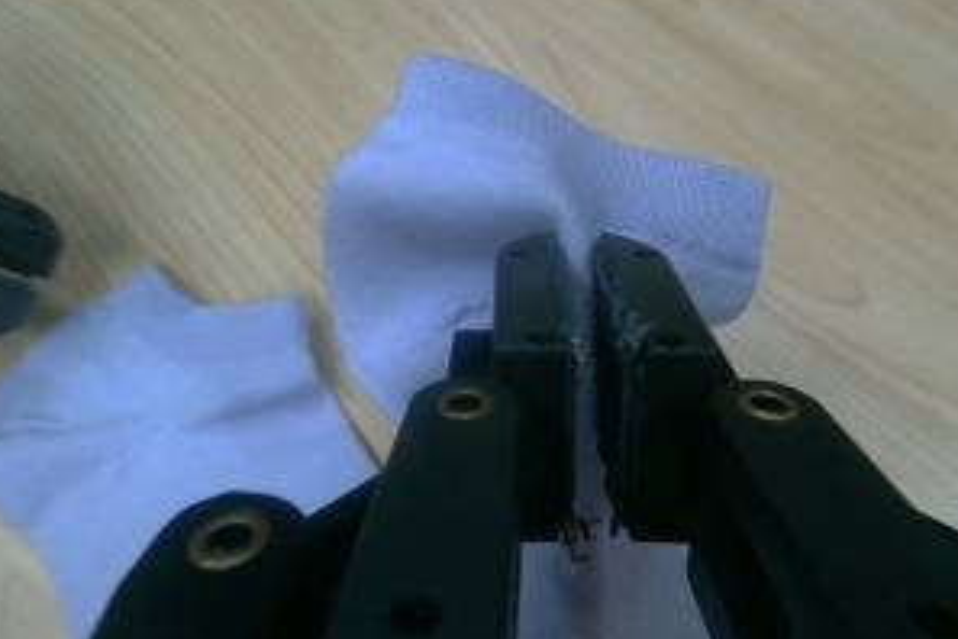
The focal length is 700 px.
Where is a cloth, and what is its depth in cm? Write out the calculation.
Location: (166, 408)
Opposite edges: (9, 518), (307, 344)
Apparent size = sqrt((307 - 9)^2 + (518 - 344)^2) = 345 px
True size ≈ 8.8 cm
Depth = focal length * true size / apparent size = 700 * 8.8 / 345 = 17.9 cm
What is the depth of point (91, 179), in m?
0.239
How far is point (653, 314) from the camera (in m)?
0.080
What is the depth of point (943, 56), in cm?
25.0
